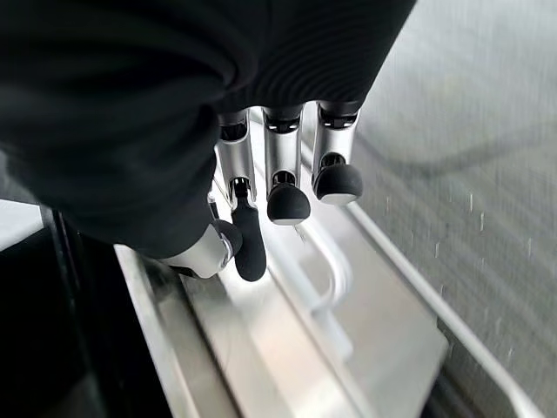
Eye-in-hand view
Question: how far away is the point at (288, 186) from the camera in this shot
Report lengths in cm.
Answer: I'd estimate 14.1cm.

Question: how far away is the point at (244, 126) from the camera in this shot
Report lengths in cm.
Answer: I'd estimate 13.6cm.

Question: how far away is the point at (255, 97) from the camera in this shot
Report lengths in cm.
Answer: I'd estimate 7.5cm.

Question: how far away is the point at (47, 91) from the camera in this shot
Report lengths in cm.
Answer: I'd estimate 3.9cm.

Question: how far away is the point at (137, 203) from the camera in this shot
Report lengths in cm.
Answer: I'd estimate 6.1cm.

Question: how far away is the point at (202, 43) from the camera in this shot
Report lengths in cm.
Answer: I'd estimate 4.7cm.

